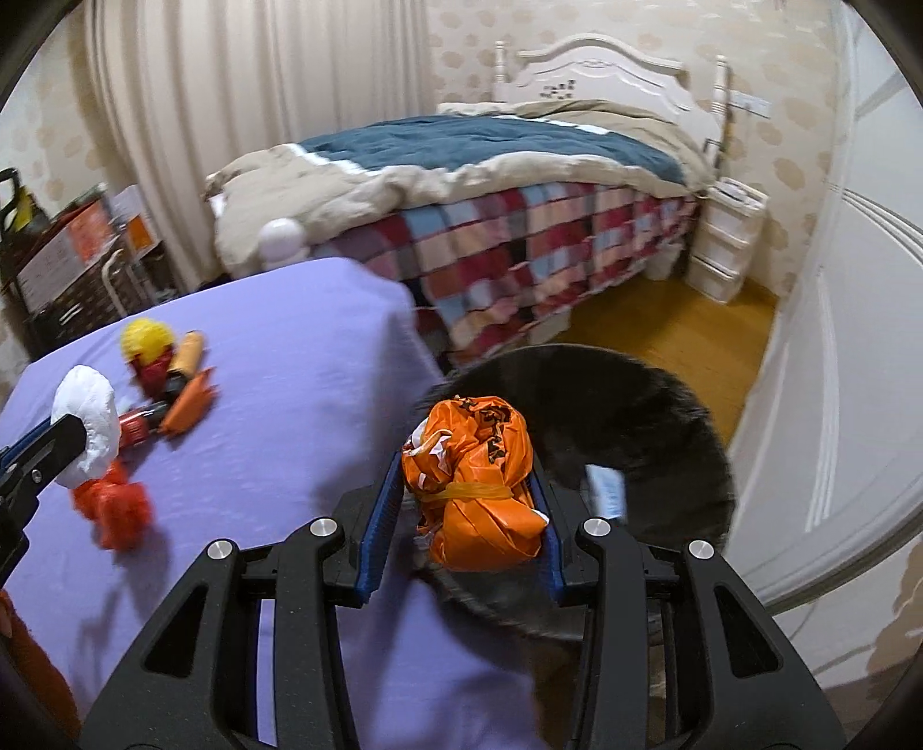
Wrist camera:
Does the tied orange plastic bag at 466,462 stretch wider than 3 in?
No
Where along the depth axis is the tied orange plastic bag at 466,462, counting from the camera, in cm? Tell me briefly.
The tied orange plastic bag at 466,462 has a depth from the camera of 9.2 cm.
